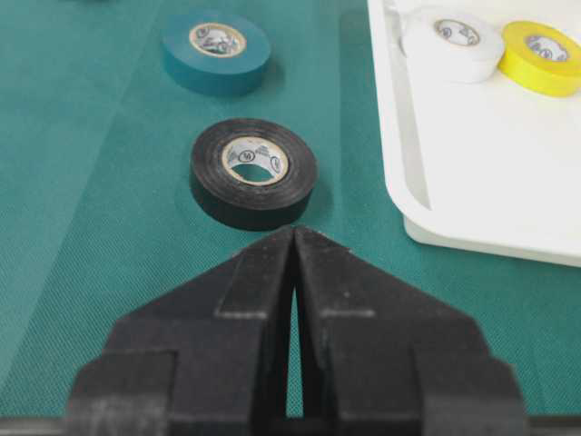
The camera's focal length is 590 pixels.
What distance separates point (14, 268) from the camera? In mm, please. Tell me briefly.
275 mm from the camera.
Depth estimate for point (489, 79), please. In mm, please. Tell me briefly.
Looks like 466 mm.
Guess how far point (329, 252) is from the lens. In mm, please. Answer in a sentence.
The depth is 130 mm.
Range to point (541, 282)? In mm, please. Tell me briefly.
About 335 mm.
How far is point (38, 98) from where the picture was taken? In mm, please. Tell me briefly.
Maybe 351 mm.
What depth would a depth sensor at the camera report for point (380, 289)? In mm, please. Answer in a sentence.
The depth is 106 mm.
